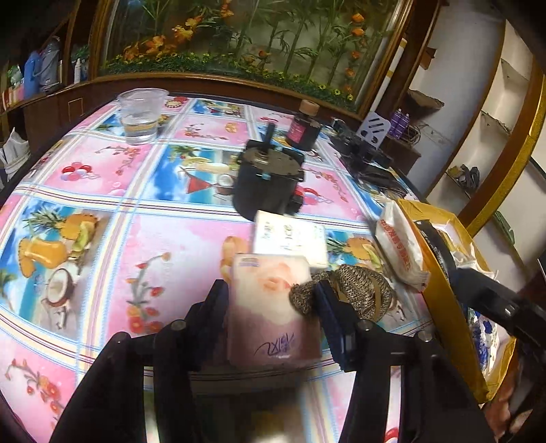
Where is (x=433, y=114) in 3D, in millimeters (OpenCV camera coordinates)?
(1343, -958, 1152)

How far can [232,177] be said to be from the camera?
25.1cm

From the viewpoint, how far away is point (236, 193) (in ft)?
0.667

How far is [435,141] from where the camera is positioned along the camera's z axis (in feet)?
3.892

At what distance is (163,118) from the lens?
0.331 m

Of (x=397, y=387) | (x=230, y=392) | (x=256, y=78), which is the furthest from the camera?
(x=256, y=78)

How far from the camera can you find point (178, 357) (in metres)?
0.057

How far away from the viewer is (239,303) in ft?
0.394

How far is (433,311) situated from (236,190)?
272mm

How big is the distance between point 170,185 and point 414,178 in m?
1.833

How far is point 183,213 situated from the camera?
0.619 feet

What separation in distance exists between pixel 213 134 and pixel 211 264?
25.6 centimetres

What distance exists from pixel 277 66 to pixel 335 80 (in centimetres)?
41.4

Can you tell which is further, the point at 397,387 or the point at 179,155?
the point at 179,155

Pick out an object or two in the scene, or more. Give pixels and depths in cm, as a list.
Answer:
- patterned tablecloth (102, 204): 16.1 cm
- dark bottle (304, 126): 34.6 cm
- pink tissue packet (273, 307): 11.8 cm
- white soft packet (290, 239): 18.0 cm
- red label (399, 249): 20.9 cm
- black motor (266, 181): 17.3 cm

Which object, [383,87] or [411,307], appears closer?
[411,307]

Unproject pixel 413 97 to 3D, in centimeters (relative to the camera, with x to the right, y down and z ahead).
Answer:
(105.3, -98.2, 105.5)

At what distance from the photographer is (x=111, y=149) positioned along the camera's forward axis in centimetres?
22.1
